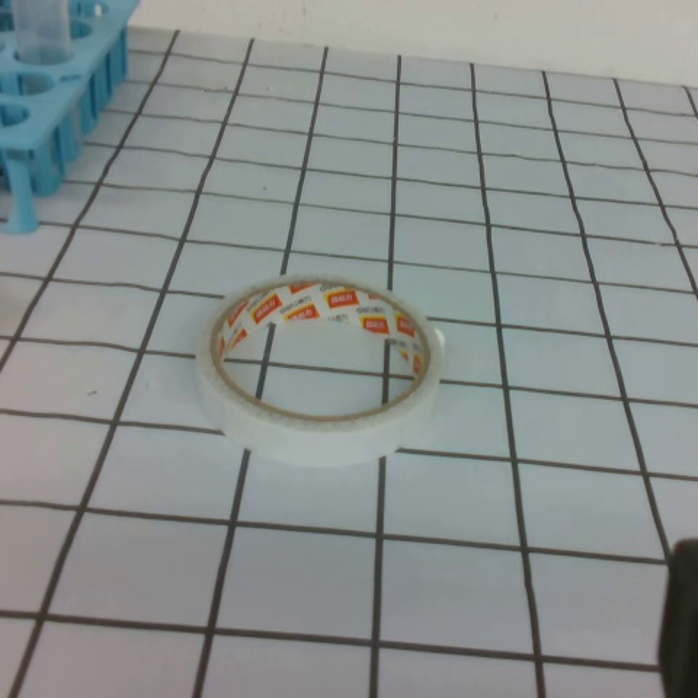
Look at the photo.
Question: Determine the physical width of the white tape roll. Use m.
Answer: 0.087

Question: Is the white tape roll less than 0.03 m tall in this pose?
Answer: Yes.

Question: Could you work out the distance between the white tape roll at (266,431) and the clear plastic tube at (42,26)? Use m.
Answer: 0.237

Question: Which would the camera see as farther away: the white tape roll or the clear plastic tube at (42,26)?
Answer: clear plastic tube

